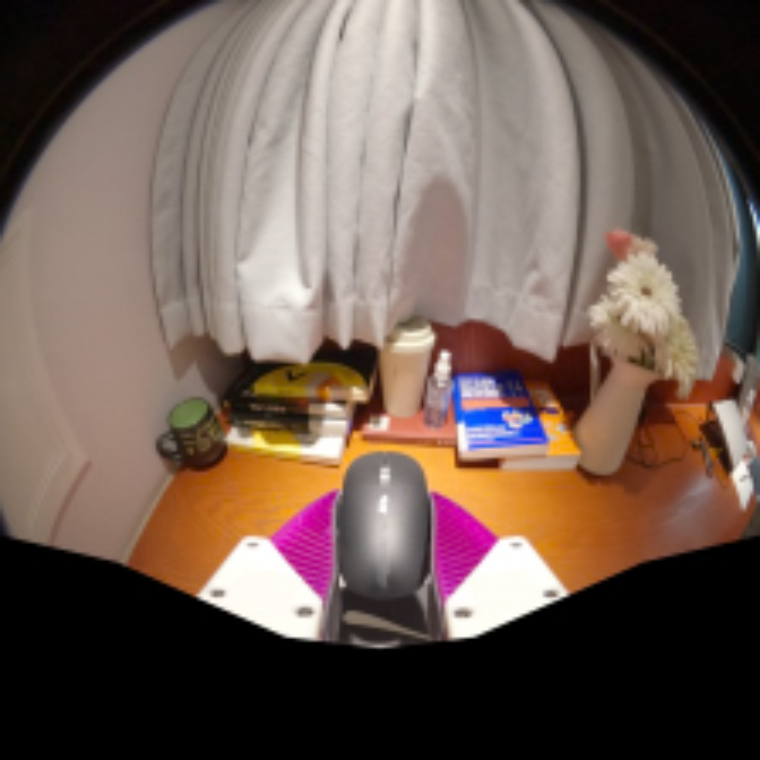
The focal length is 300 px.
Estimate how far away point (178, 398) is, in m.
0.441
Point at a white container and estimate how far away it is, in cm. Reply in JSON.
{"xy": [405, 357], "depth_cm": 45.1}
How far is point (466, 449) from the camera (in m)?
0.429
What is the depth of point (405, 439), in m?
0.495
